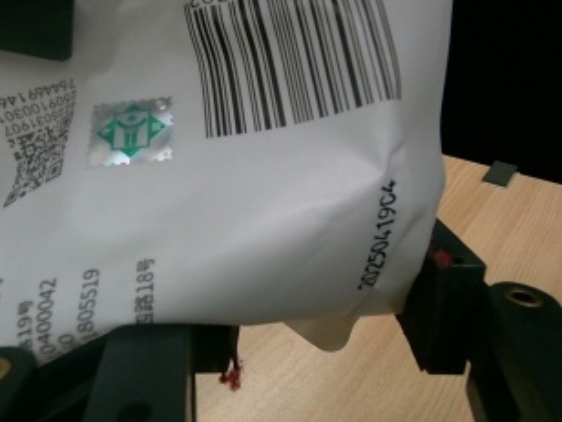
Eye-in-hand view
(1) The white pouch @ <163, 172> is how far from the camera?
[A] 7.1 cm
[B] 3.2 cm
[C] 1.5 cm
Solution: A
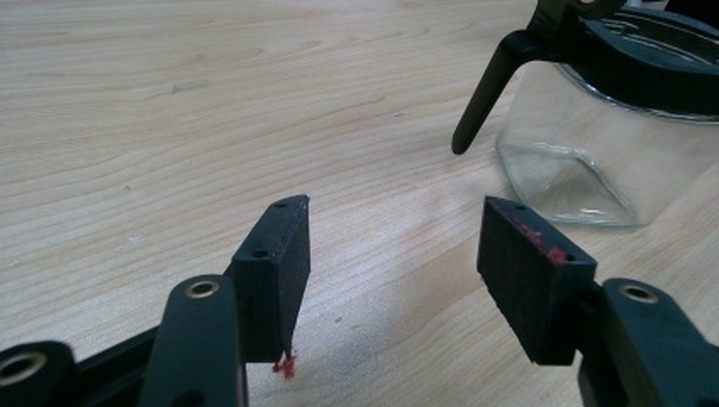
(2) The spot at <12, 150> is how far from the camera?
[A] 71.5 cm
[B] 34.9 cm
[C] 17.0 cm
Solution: C
